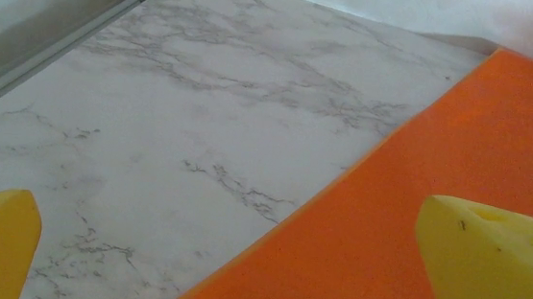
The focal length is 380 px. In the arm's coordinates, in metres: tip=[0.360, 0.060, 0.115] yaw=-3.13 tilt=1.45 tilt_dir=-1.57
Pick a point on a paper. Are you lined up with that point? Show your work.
Paper: pixel (418, 174)
Going straight down, the gripper lands: below the image
Error right in the image ~ 0.150 m
Error up in the image ~ 0.122 m
Image right, in the arm's axes = (cos(yaw), sin(yaw)) = (cos(-3.13), sin(-3.13)) = (-1.000, -0.012)
Image up, in the arm's axes = (-sin(yaw), cos(yaw)) = (0.012, -1.000)
Move = error right * image right + error up * image up = 0.150 * (-1.000, -0.012) + 0.122 * (0.012, -1.000) = (-0.149, -0.124) m
Goal = tip + move = (0.360, 0.060) + (-0.149, -0.124) = (0.211, -0.064) m
Distance to move = sqrt((-0.149)**2 + (-0.124)**2) = 0.194 m
Lined up (within 0.02 m)? 0.194 >= 0.02, so no
